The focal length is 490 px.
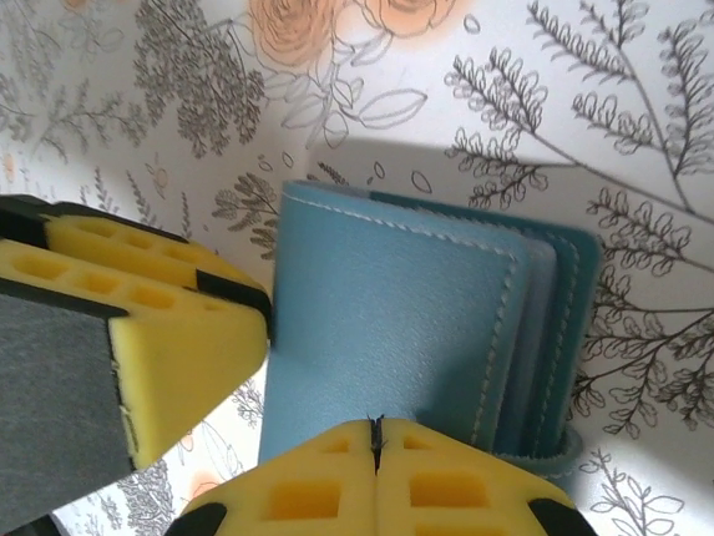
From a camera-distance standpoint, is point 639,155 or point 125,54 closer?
point 639,155

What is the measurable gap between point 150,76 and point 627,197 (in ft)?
0.580

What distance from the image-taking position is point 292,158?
0.146 m

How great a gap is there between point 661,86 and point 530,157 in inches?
1.04

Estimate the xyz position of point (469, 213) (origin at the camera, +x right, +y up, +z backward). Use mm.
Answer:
(26, 12, -110)

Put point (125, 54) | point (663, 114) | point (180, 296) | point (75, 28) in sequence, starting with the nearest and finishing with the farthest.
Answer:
1. point (663, 114)
2. point (180, 296)
3. point (125, 54)
4. point (75, 28)

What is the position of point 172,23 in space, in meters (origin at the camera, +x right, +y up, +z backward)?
(-0.068, 0.090, -0.177)

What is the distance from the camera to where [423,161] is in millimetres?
118

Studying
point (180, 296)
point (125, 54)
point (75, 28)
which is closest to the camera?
point (180, 296)

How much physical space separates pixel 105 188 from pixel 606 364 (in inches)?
8.52

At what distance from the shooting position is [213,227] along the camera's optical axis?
0.175m

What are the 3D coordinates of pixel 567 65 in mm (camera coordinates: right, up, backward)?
(42, 41, -95)

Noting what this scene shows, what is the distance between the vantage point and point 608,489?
0.100 m

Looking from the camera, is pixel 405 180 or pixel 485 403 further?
pixel 405 180

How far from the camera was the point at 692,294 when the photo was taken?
86 mm

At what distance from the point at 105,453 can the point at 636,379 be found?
109mm

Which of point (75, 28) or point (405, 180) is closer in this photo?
point (405, 180)

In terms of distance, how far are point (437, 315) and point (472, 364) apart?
1.1 cm

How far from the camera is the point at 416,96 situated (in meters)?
0.117

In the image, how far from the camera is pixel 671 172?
0.282 ft

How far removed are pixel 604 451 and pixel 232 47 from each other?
6.10 inches

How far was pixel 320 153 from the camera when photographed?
13.9 centimetres

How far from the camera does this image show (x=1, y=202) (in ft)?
0.427
